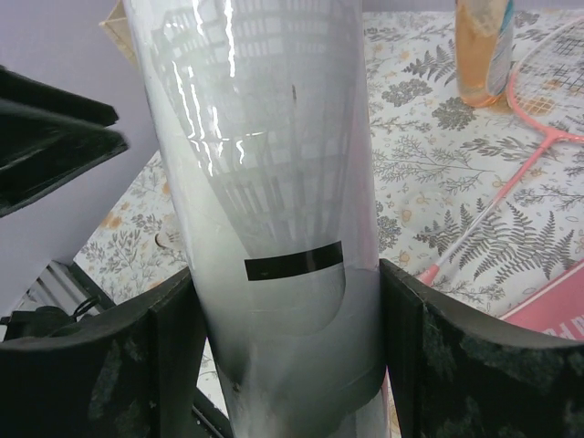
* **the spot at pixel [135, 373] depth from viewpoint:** 80 mm.
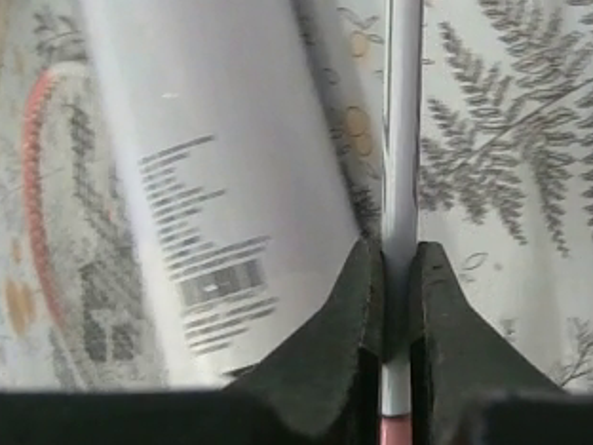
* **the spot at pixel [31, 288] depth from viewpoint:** 557 mm.
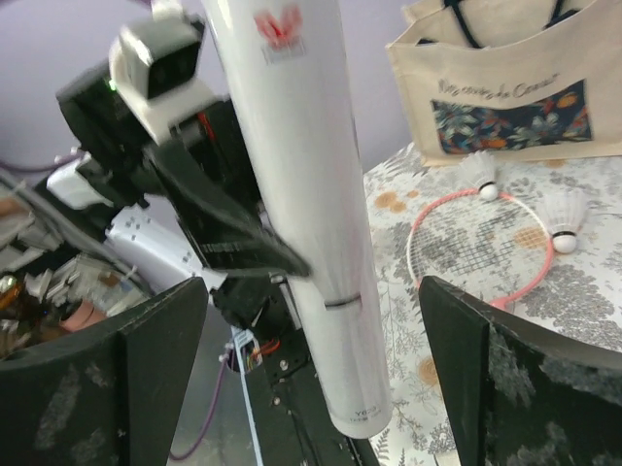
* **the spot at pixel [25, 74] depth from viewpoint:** 629 mm.
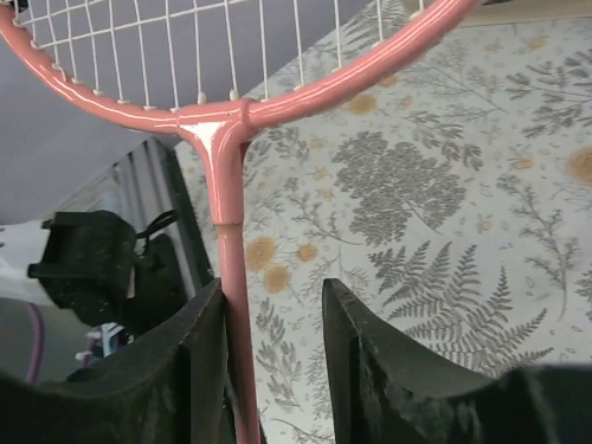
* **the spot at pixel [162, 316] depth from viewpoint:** 461 mm.
